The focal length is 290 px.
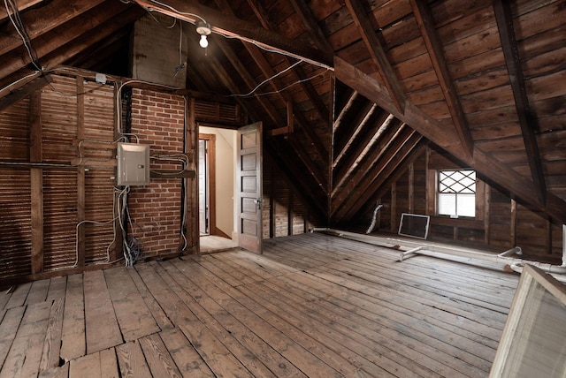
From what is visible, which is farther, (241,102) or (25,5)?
(241,102)

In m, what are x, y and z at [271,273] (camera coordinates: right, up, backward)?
(-0.15, -1.09, -3.72)

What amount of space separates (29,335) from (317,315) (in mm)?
2309

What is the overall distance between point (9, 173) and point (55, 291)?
1500 mm

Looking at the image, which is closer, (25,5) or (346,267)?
(25,5)

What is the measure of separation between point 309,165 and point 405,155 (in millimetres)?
2216

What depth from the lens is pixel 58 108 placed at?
362 cm

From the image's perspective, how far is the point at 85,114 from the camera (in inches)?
149

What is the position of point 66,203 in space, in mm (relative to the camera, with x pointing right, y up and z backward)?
(-2790, -188, -3707)

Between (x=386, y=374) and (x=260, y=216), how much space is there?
3004 millimetres

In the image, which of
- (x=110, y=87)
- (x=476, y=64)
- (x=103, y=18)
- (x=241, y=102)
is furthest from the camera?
(x=241, y=102)

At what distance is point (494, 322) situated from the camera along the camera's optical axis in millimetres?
2430

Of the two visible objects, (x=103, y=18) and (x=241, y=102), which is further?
(x=241, y=102)

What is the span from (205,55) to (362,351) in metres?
4.78

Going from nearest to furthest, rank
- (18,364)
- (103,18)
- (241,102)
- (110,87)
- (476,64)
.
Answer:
(18,364), (476,64), (103,18), (110,87), (241,102)

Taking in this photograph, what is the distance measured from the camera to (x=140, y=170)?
12.7 feet

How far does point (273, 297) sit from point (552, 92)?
3.19 m

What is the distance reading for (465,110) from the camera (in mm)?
3117

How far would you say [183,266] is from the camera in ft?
13.1

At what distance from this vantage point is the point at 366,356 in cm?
198

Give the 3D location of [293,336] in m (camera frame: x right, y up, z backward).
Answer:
(0.08, -1.14, -2.21)

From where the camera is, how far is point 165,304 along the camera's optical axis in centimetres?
279

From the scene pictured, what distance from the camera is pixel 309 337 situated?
2201 millimetres
